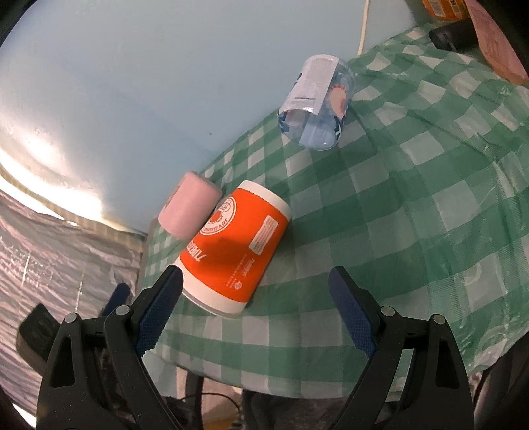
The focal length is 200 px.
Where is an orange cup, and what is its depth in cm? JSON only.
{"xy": [223, 265], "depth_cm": 16.3}
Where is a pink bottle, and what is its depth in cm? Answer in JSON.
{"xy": [195, 197], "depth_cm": 28.4}
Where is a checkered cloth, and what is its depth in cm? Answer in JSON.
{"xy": [419, 199], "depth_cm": 11.4}
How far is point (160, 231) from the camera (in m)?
0.51
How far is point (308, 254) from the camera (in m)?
0.17
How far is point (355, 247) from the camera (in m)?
0.14
